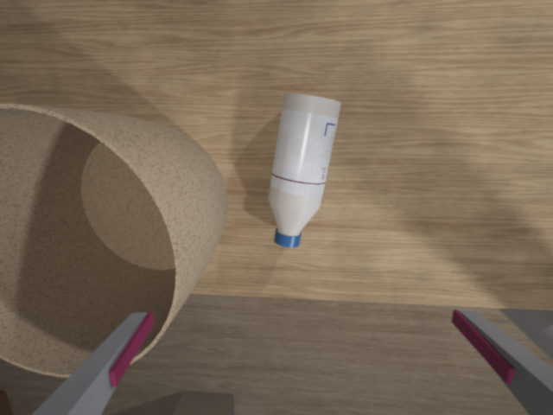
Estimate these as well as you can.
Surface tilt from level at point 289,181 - 16 degrees
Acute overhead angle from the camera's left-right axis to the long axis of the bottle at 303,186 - 81 degrees
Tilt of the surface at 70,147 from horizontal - 84 degrees
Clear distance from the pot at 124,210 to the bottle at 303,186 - 5 cm
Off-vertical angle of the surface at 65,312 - 1 degree
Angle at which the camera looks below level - 74 degrees
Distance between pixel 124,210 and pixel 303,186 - 23 cm
